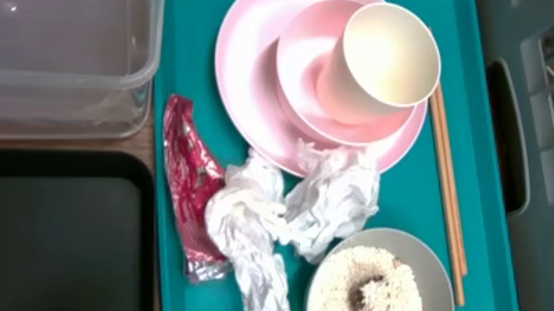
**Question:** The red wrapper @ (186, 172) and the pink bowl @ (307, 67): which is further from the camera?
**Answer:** The pink bowl

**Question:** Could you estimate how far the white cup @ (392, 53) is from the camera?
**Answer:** 32.2 cm

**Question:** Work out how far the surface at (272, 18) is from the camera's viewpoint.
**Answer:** 38.8 cm

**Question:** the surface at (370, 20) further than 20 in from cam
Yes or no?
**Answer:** No

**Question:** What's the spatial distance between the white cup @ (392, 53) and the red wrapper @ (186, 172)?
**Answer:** 16.8 cm

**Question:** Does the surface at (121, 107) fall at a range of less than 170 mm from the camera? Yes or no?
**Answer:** No

